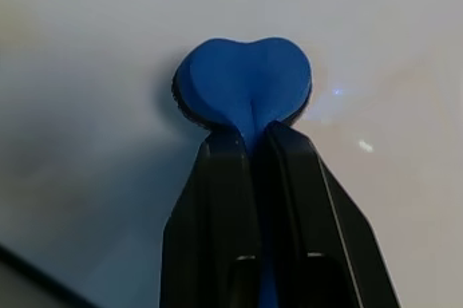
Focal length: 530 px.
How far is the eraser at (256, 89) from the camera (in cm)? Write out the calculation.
True size ~ 3.3 cm
Edges: (191, 52), (299, 114)
Apparent size = sqrt((299 - 191)**2 + (114 - 52)**2) = 125 px
Depth = focal length * true size / apparent size = 530 * 3.3 / 125 = 14.0 cm
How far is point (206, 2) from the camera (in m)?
0.177
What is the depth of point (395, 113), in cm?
16.9
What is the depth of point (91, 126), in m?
0.175
